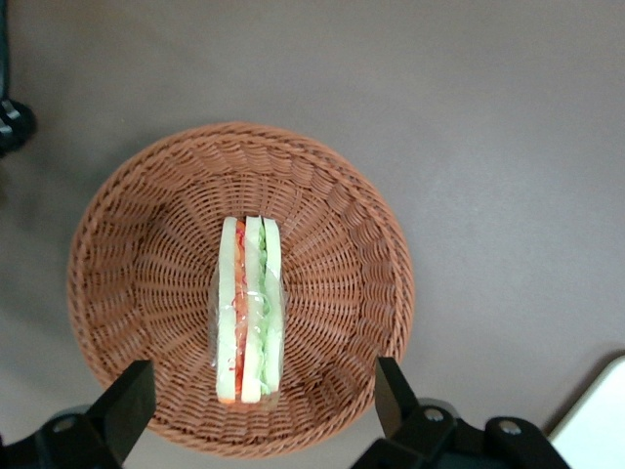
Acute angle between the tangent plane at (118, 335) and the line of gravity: 29°
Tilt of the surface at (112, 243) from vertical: 28°
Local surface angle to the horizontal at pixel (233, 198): 5°
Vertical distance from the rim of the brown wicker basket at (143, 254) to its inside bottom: 4.5 centimetres
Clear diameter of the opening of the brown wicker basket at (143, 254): 27.4 centimetres
